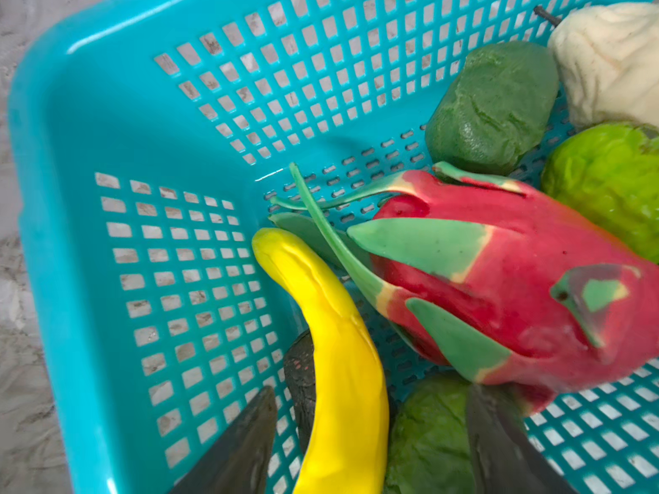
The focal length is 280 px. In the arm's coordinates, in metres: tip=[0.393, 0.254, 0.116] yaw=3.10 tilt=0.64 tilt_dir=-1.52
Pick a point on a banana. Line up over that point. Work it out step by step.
Banana: at (336, 360)
Spot straight below the gripper: (373, 375)
Offset right in the picture: about -0.015 m
Offset up in the picture: about 0.006 m
Picture right, in the arm's axes = (cos(yaw), sin(yaw)) = (cos(3.10), sin(3.10)) = (-0.999, 0.042)
Picture up, in the arm's axes = (-sin(yaw), cos(yaw)) = (-0.042, -0.999)
Move = offset right * picture right + offset up * picture up = -0.015 * (-0.999, 0.042) + 0.006 * (-0.042, -0.999) = (0.015, -0.007) m
New position = tip + move = (0.393, 0.254) + (0.015, -0.007) = (0.408, 0.247) m
Distance to move = sqrt(0.015^2 + (-0.007)^2) = 0.017 m
Already lined up (within 0.02 m)? 0.017 < 0.02, so yes
